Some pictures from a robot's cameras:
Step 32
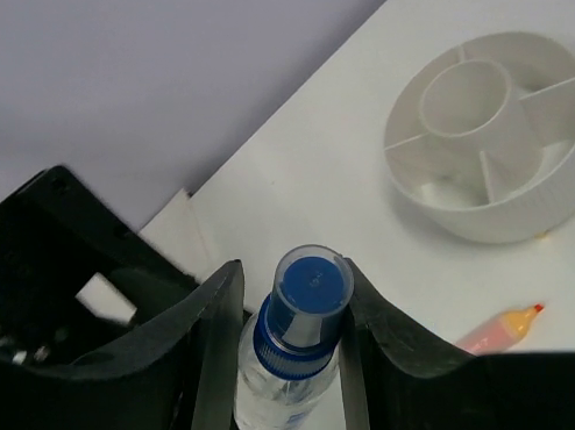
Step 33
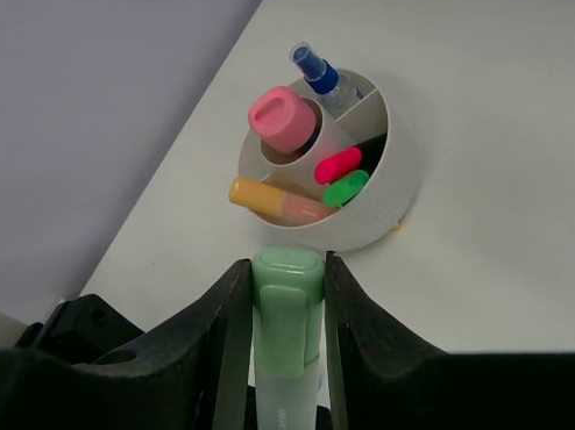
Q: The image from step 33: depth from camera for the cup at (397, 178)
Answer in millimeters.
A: I'd estimate 357 millimetres.
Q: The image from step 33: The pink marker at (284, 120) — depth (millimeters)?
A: It's roughly 326 millimetres from the lens.
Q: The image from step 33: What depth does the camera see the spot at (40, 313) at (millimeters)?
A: 663 millimetres, roughly.
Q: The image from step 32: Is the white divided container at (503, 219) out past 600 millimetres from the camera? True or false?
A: false
